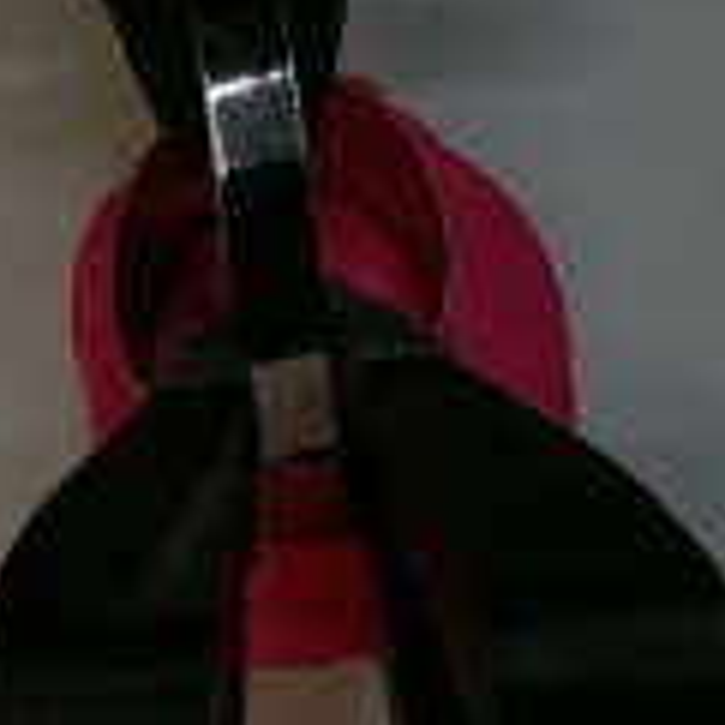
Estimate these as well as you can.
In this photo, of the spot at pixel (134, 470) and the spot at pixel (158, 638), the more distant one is the spot at pixel (134, 470).
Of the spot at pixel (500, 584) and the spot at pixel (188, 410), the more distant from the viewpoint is the spot at pixel (188, 410).
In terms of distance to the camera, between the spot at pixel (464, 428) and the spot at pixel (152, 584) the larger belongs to the spot at pixel (464, 428).
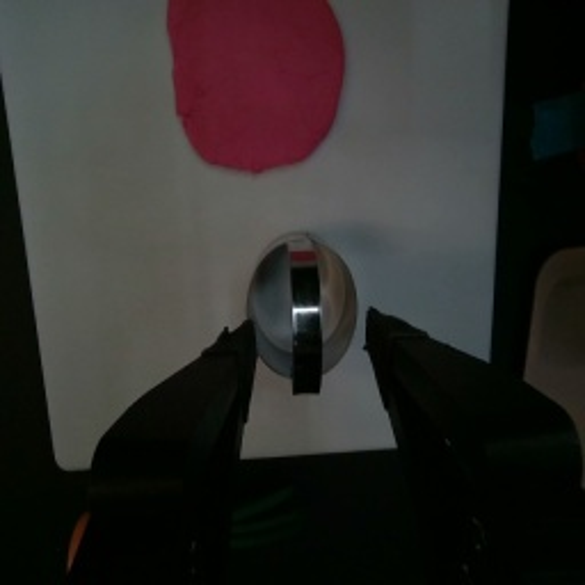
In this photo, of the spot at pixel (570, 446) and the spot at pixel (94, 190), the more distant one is the spot at pixel (94, 190).
